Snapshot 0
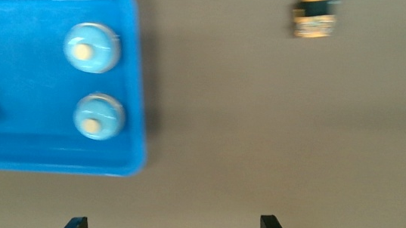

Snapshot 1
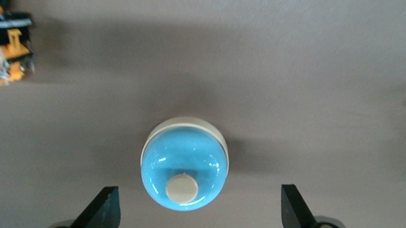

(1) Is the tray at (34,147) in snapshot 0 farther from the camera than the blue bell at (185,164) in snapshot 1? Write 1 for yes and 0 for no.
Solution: 1
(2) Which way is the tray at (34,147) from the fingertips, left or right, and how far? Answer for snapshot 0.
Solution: left: 9.2 in
